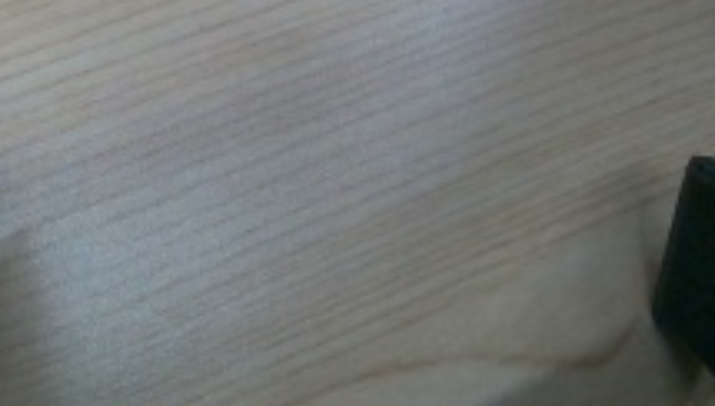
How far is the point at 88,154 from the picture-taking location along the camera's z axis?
0.323 ft

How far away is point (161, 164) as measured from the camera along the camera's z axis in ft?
0.327

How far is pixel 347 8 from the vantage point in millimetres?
114

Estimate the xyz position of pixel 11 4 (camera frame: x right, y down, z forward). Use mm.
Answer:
(-54, -31, 105)

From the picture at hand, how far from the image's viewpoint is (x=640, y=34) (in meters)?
0.120

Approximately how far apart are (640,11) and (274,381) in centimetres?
8.3

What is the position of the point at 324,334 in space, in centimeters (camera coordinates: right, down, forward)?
(-0.5, 1.7, 9.5)

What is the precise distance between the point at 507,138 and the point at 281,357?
46 mm

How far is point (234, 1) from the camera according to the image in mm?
111

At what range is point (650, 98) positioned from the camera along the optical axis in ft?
0.379

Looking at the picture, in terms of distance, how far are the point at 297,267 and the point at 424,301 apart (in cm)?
1.7

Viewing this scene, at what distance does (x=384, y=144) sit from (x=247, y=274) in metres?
0.028

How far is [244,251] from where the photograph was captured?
9.7 cm

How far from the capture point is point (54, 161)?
0.097 meters

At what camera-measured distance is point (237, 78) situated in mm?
107

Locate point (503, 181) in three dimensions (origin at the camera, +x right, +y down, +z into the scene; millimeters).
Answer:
(20, -3, 107)

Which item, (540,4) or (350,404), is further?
(540,4)

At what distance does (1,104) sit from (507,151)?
74mm

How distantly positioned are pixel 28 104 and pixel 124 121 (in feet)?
0.048
